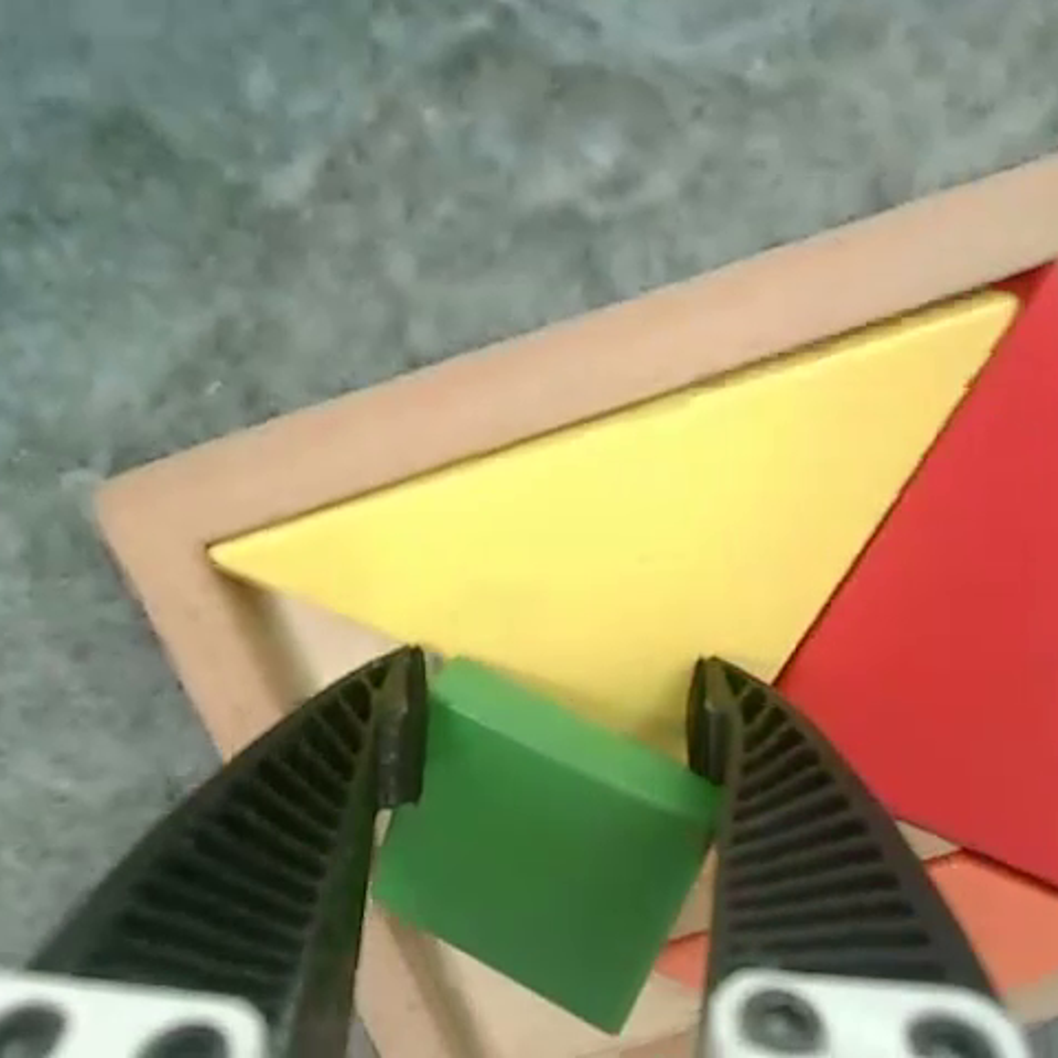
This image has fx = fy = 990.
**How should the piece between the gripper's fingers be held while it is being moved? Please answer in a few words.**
Firmly, by its opposite sides

**Quick check: width of the green square @ <549, 849>?**
1.3 inches

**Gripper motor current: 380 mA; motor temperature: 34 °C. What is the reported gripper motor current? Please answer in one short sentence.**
The gripper motor current is 380 mA.

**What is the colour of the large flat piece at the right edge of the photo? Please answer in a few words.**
Bright red

**Compare the depth of the square wooden tray @ <646, 340> and the item @ <999, 918>; which is closer to the camera?**
The square wooden tray

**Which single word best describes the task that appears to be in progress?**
Puzzle

